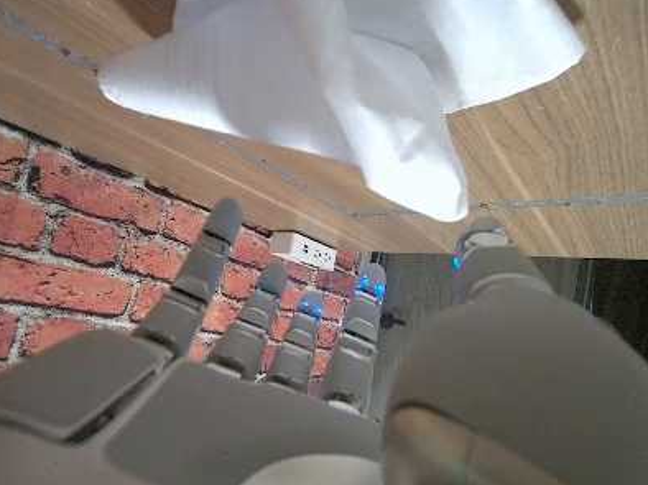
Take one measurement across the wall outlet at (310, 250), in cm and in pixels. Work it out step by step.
Physical size ≈ 14.5 cm
Edges: (270, 240), (334, 257)
Size in the image = √((334 - 270)² + (257 - 240)²) = 66 px
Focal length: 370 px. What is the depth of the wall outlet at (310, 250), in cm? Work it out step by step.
Distance = focal length × physical size / size in the image = 370 × 14.5 / 66 = 81.3 cm
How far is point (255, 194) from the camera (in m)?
0.56
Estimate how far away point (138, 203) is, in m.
0.59
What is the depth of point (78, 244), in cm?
53.9
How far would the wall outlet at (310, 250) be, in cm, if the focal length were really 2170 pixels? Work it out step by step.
Distance = focal length × physical size / size in the image = 2170 × 14.5 / 66 = 476.7 cm
